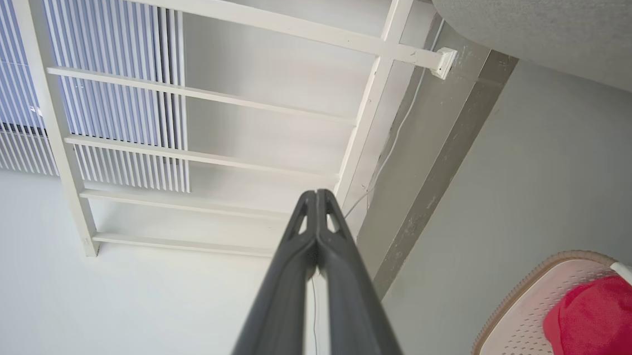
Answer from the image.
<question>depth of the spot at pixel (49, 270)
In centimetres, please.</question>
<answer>It's 88.9cm away.</answer>
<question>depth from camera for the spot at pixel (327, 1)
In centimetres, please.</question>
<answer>80.1cm from the camera.</answer>
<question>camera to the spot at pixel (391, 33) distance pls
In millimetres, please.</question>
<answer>Somewhere near 634mm.</answer>
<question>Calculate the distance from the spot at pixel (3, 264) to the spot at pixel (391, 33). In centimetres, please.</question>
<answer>Looks like 142.7cm.</answer>
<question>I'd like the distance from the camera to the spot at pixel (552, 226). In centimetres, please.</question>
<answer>Roughly 45.5cm from the viewpoint.</answer>
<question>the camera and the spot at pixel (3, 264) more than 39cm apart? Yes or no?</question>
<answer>yes</answer>
